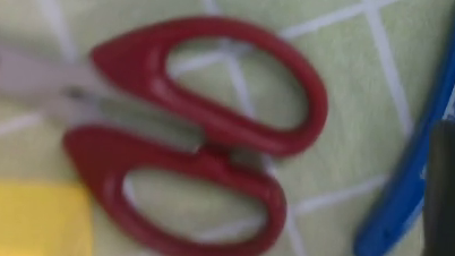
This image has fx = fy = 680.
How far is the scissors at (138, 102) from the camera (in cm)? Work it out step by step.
Actual span ≈ 6.0 cm
Opposite edges: (138, 28), (138, 241)
Apparent span = 241 − 28 = 213 px
Depth = focal length × actual span ÷ apparent span = 680 × 6.0 ÷ 213 = 19.2 cm
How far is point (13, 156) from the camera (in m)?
0.19
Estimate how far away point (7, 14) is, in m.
0.18
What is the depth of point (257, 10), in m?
0.18
